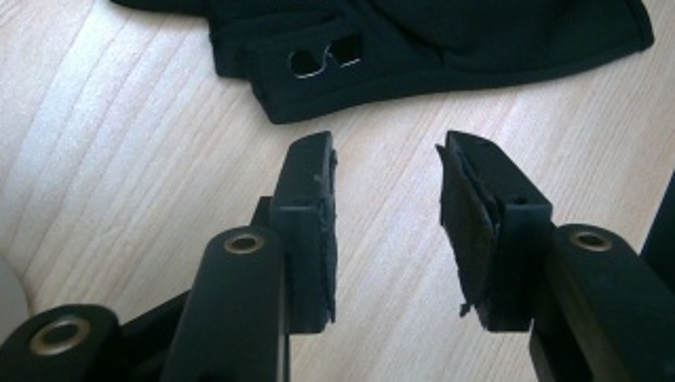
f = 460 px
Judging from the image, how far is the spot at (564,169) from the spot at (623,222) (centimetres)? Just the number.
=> 4
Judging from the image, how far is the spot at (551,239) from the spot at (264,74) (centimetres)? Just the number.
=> 12
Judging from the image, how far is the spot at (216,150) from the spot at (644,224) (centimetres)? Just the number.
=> 19
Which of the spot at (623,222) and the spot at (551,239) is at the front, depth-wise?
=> spot at (551,239)
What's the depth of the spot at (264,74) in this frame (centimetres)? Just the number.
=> 17
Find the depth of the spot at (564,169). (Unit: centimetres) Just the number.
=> 19
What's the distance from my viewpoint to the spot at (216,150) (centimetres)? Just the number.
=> 17
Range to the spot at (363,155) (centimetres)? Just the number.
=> 18
